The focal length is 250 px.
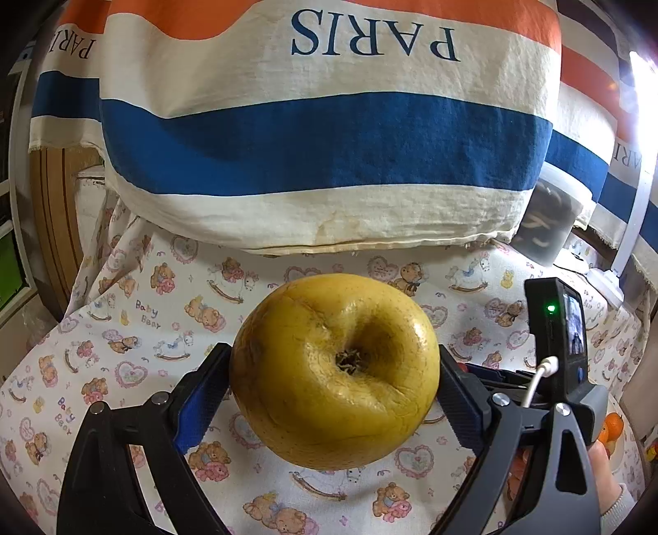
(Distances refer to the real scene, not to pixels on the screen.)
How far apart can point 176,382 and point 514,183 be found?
326 mm

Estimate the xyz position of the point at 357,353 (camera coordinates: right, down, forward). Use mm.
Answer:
(11, 28, 86)

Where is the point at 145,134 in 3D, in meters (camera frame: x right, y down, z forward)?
(-0.128, -0.098, 0.122)

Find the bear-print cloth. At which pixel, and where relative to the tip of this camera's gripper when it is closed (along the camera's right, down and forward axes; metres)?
(123, 350), offset (-0.213, 0.044, 0.061)

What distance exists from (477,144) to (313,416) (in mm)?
187

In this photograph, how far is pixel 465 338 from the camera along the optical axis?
245 millimetres

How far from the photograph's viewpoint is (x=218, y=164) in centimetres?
14.4

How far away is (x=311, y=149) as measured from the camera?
0.478ft

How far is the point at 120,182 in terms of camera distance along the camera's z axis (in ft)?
0.450

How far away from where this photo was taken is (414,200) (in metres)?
0.156

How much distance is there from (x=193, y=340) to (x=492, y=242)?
0.320 metres

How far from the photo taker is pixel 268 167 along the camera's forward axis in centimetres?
15.0

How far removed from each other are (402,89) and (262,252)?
145 millimetres

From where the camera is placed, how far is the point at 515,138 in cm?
12.8

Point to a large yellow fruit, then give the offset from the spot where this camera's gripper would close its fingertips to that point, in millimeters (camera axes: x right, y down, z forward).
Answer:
(335, 371), offset (3, -3, -52)

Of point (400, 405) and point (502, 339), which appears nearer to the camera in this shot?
point (400, 405)

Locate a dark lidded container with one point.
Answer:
(547,222)

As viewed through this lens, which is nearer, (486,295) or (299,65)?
(299,65)

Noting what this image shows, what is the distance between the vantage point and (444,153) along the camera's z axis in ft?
0.469

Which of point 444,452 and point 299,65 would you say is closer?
point 299,65
